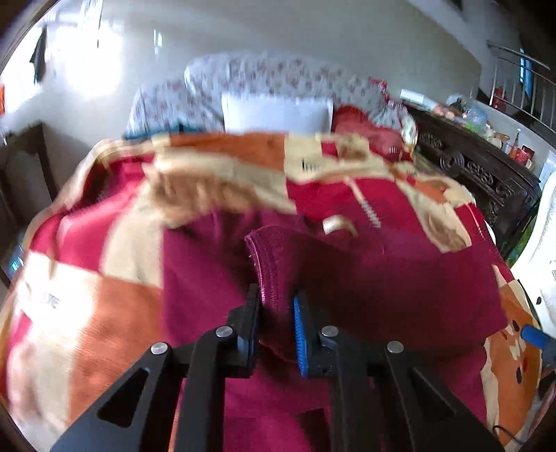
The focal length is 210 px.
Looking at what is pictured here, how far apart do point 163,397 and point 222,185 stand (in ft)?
0.928

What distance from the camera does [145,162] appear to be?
1.035ft

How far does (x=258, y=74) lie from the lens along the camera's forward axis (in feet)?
2.106

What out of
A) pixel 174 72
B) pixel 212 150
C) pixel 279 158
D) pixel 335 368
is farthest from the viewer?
pixel 174 72

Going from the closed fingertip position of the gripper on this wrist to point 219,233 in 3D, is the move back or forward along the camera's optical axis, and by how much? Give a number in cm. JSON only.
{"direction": "forward", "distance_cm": 7.2}

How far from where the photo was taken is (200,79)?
61.5cm

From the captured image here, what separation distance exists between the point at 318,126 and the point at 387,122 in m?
0.430

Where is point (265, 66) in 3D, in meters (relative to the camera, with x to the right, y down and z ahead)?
(-0.042, -0.642, 0.635)

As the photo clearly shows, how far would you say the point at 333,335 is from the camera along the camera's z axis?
7.4 cm

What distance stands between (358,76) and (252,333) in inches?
41.50

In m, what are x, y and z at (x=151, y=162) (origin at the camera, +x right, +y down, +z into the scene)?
(-0.225, -0.129, 0.322)

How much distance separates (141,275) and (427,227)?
0.475 metres

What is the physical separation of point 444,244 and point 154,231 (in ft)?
1.580

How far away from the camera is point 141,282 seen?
0.602 ft

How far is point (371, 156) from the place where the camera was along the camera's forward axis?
1.539ft

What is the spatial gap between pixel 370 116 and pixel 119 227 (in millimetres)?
997

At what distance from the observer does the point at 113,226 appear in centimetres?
20.7

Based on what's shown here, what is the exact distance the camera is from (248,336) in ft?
0.250

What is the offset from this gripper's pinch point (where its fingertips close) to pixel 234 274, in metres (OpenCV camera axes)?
(-0.034, -0.002, 0.038)

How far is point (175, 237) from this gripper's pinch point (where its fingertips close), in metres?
0.103

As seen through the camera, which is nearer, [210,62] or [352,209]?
[352,209]

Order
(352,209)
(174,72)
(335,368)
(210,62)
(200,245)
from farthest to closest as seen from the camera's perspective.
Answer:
(174,72) > (210,62) > (352,209) > (200,245) > (335,368)

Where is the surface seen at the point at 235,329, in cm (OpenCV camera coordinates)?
(-1.7, 3.9, 8.1)

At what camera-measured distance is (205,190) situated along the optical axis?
279mm

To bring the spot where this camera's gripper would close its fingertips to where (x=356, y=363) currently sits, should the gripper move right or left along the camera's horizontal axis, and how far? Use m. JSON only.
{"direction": "right", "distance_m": 0.027}

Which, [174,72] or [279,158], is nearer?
[279,158]
